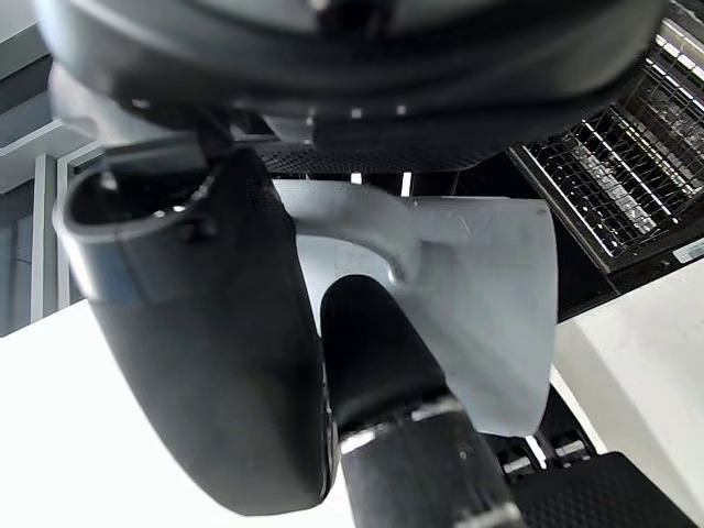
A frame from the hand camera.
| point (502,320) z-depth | 3.5 in |
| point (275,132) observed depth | 2.2 in |
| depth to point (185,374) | 2.0 in |
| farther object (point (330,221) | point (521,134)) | point (330,221) |
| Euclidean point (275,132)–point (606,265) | 16.7 in |
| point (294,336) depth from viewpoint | 2.4 in |
